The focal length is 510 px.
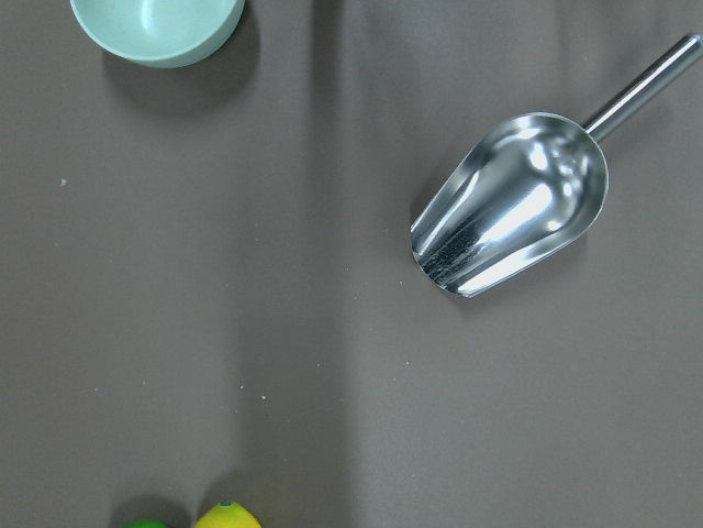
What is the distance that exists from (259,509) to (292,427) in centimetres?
7.1

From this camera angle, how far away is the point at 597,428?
0.387 meters

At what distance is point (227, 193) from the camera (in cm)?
41.7

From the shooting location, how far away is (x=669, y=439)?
1.253 feet

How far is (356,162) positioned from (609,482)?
0.314 meters

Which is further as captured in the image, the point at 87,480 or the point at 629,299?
the point at 87,480

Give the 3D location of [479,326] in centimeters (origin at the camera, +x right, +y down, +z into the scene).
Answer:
(9.9, 5.0, 39.7)

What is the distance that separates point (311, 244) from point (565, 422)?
0.788ft

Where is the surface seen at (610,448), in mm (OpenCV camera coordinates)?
(195, 141, 385)

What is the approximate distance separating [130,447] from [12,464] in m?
0.105

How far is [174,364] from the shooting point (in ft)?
1.365

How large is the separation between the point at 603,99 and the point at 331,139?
0.215m

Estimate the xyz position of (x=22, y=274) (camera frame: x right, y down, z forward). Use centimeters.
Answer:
(-28.0, 1.0, 42.9)

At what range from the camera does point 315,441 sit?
1.327 feet

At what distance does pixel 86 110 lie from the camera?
0.430 meters

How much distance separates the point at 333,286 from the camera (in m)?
0.407

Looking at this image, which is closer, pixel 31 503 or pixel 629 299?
pixel 629 299

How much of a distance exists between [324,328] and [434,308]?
89mm

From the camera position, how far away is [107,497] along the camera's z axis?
417 mm

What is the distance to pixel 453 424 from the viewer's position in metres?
0.396

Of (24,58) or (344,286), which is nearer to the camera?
(344,286)
